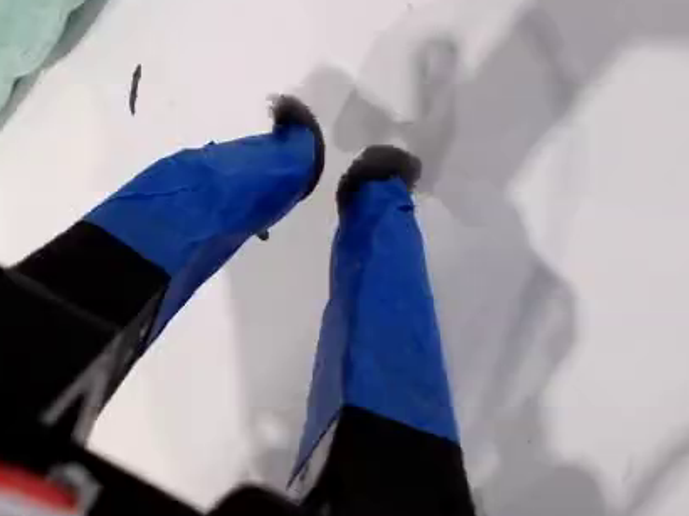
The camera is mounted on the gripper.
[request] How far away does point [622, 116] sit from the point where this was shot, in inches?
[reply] Around 6.8 in.
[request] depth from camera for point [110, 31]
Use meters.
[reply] Depth: 0.223 m.
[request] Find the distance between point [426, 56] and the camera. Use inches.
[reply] Point [426, 56] sits about 7.4 in away.
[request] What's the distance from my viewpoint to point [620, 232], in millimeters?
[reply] It's roughly 178 mm from the lens.
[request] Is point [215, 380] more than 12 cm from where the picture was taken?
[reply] Yes
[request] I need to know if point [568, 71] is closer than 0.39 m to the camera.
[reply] Yes
